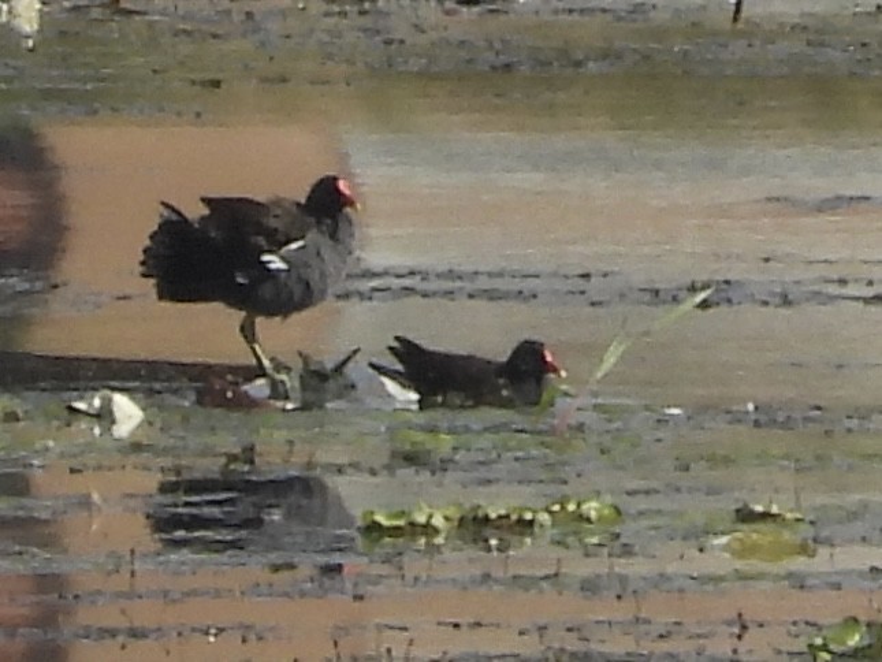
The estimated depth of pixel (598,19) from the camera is 13 feet.
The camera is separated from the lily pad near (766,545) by 11 feet.
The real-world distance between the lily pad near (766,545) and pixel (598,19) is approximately 3 feet.
